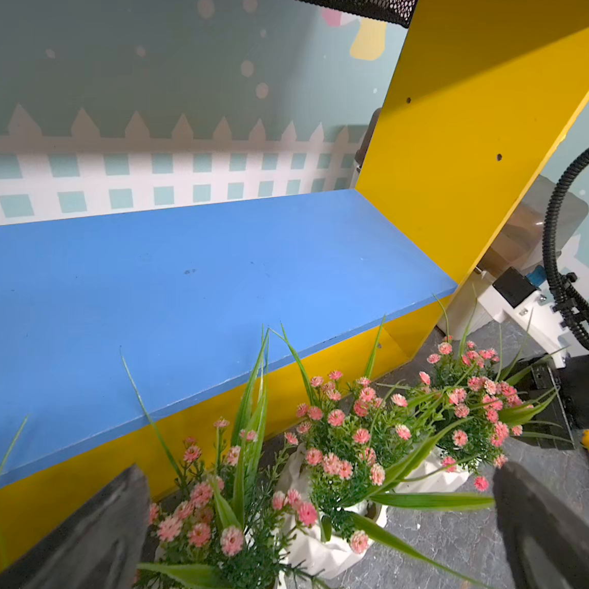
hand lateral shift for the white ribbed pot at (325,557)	0.6cm right.
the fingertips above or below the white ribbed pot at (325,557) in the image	Above.
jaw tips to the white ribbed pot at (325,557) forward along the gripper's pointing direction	8.1cm.
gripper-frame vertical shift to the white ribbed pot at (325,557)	18.9cm down.
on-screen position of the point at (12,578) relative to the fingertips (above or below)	Below.
